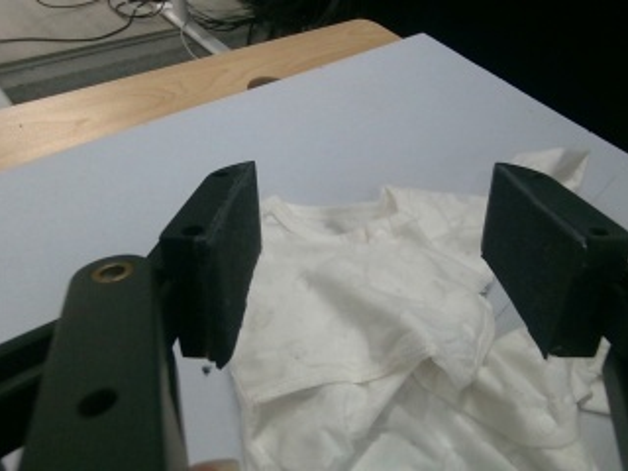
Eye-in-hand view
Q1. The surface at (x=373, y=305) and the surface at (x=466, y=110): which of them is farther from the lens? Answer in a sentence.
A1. Of the surface at (x=373, y=305) and the surface at (x=466, y=110), the more remote from the camera is the surface at (x=466, y=110).

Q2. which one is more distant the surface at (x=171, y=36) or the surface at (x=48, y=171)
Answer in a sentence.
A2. Between the surface at (x=171, y=36) and the surface at (x=48, y=171), the more distant from the lens is the surface at (x=171, y=36).

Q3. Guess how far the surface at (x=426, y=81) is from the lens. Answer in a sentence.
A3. The camera is separated from the surface at (x=426, y=81) by 0.478 metres.

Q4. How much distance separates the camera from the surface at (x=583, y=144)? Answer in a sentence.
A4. The estimated depth of the surface at (x=583, y=144) from the camera is 0.440 metres.

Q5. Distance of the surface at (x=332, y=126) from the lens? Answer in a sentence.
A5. From where the picture was taken, the surface at (x=332, y=126) is about 0.396 metres away.

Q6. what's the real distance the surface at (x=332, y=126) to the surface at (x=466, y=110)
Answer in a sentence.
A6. The 3D distance between the surface at (x=332, y=126) and the surface at (x=466, y=110) comes to 0.160 metres.

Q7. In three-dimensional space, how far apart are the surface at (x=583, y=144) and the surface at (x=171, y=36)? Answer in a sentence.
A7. The estimated distance from the surface at (x=171, y=36) to the surface at (x=583, y=144) is 1.707 metres.

